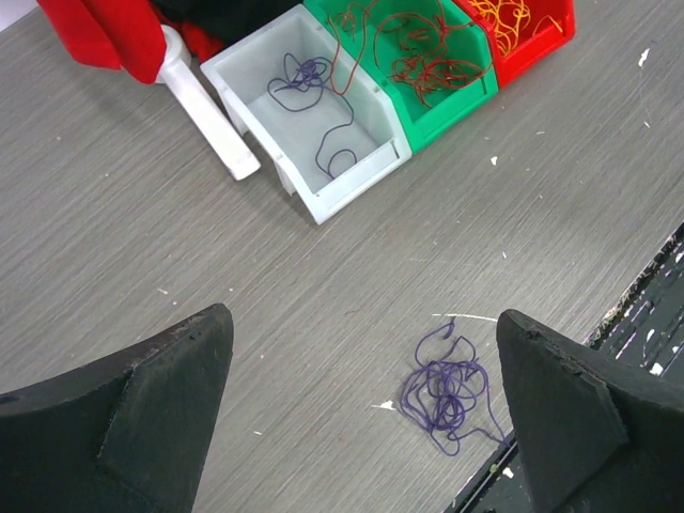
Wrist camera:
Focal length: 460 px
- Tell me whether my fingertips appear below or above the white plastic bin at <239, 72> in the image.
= below
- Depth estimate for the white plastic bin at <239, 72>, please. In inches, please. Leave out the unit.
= 18.1
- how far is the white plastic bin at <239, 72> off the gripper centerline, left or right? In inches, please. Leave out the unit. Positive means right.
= -5.0
